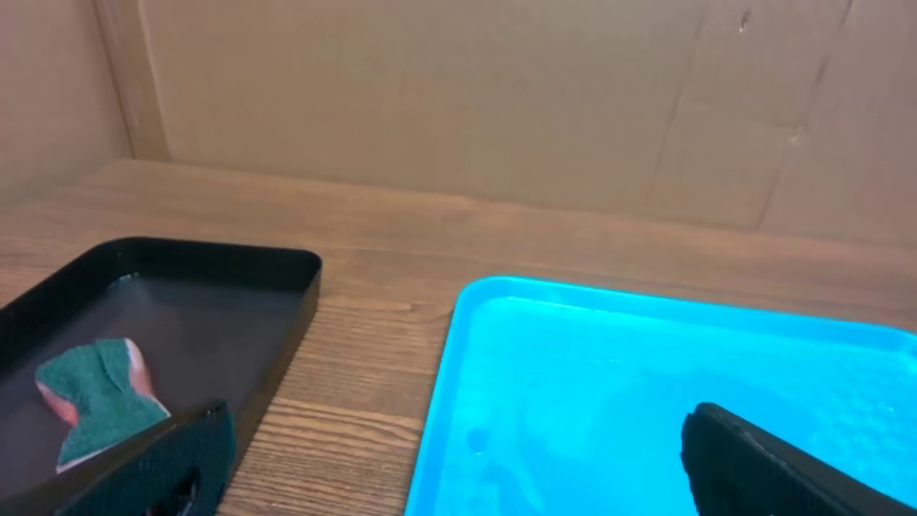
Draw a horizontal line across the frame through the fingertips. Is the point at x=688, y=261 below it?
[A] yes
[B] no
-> B
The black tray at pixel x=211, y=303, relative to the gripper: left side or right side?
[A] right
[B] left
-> B
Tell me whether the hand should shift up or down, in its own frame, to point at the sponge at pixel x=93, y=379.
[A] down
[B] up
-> A
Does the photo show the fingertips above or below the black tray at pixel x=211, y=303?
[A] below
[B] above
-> A
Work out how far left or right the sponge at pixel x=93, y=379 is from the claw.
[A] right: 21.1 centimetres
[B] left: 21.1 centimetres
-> B
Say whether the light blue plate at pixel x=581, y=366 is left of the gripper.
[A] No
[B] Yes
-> A
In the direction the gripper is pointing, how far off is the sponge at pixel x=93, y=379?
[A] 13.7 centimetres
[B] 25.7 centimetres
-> A
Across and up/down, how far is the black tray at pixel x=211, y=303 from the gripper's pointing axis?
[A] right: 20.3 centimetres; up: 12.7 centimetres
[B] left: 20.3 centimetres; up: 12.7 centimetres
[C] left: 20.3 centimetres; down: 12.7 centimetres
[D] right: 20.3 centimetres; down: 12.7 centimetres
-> C
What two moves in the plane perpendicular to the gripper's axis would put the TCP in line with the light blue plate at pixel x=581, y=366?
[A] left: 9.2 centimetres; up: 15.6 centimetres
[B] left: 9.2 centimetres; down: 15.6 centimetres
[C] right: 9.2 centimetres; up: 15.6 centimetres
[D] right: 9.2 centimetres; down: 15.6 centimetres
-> D
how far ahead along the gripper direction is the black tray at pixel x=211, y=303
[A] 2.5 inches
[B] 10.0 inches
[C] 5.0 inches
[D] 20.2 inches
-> B
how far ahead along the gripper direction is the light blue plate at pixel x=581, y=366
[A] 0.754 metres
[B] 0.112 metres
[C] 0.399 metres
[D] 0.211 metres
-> D
